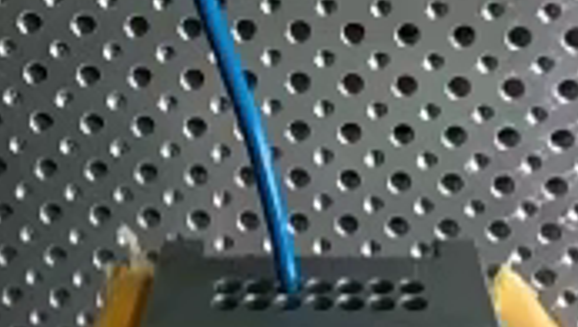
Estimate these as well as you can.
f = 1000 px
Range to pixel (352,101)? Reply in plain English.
I'd say 37.9cm.

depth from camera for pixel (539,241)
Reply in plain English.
39.8cm, roughly.

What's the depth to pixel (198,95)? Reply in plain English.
Somewhere near 38.1cm.

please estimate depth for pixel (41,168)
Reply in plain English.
Approximately 40.3cm.

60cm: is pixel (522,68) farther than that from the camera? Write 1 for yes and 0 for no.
0

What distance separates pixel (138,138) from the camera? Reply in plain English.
The depth is 39.1cm.

